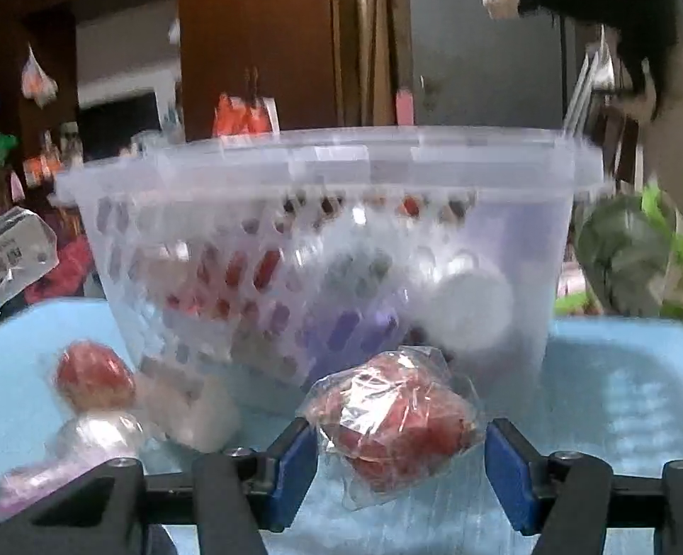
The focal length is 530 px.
Does the gap between the lens and pixel (343, 363) exceed 45 cm?
No
distance from pixel (484, 310) to pixel (47, 128)?
approx 345.4 cm
Is pixel (39, 97) or pixel (625, 295) the nearer one?
Going with pixel (625, 295).
Of pixel (374, 541) and pixel (484, 310), which has the smaller depth?
Pixel (374, 541), I think.
From where this photo was taken, how far away is pixel (166, 354)?
Maybe 28.5 cm.
